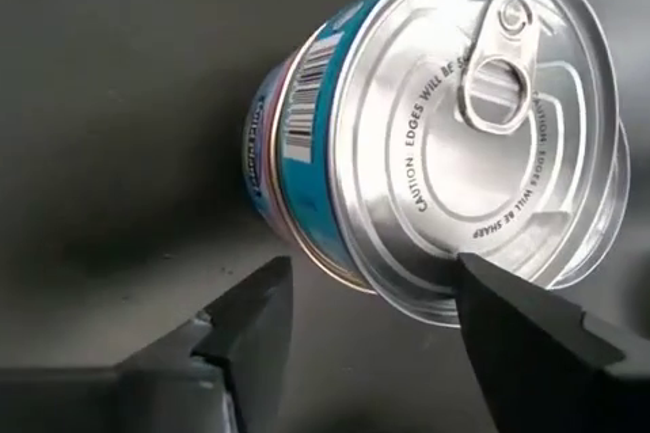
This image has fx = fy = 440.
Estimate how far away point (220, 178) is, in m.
0.148
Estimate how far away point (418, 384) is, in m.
0.192
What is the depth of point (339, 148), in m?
0.085
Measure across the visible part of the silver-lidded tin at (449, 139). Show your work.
Actual size: about 9.2 cm
Edges: (279, 200), (613, 82)
Size in the image = sqrt((613 - 279)^2 + (200 - 82)^2) = 354 px
